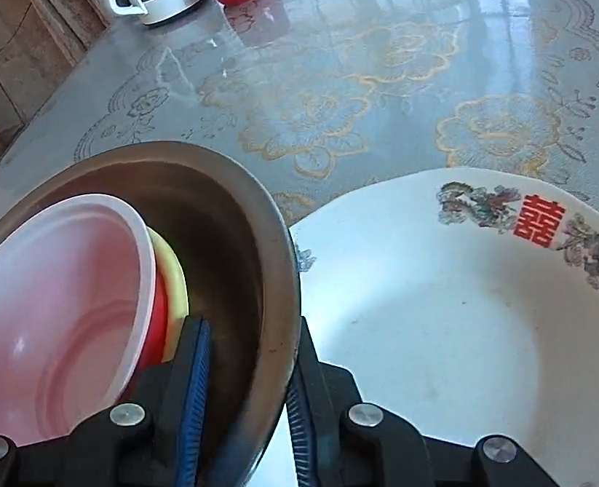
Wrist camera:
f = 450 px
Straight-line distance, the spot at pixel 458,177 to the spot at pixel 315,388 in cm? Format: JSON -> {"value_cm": 15.2}
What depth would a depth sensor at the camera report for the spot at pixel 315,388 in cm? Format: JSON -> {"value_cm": 9.1}
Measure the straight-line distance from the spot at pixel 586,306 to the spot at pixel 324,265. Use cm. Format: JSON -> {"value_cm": 12.4}
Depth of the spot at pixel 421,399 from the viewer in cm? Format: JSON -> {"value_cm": 17.9}
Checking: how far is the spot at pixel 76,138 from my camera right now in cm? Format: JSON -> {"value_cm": 49.4}
